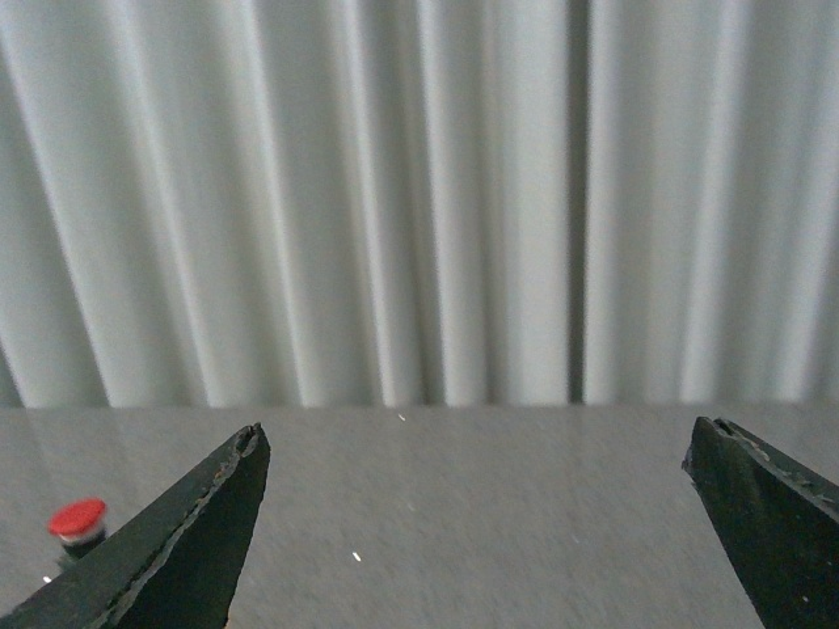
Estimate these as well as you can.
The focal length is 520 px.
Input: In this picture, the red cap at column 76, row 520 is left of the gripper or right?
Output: left
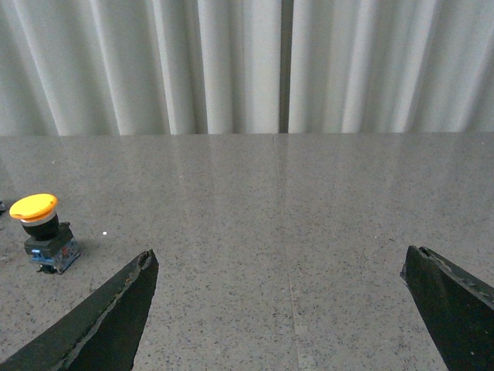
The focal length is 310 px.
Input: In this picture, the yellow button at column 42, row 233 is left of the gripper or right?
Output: left
